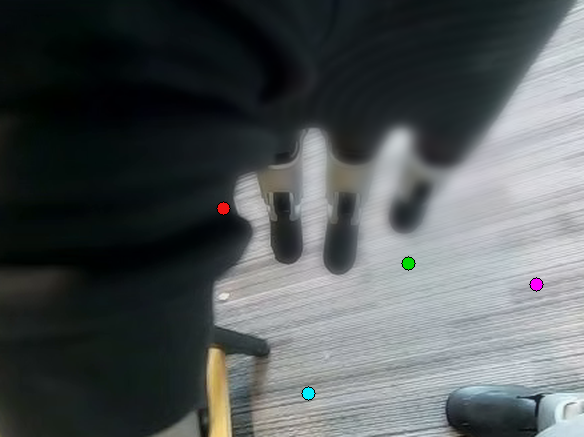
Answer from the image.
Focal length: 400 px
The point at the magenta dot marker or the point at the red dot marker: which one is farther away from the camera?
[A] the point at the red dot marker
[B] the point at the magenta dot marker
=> B
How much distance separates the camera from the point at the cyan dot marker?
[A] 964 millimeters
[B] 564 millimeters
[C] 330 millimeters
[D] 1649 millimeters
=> B
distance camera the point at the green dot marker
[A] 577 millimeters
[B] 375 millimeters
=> A
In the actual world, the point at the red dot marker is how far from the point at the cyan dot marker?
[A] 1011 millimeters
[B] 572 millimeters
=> B
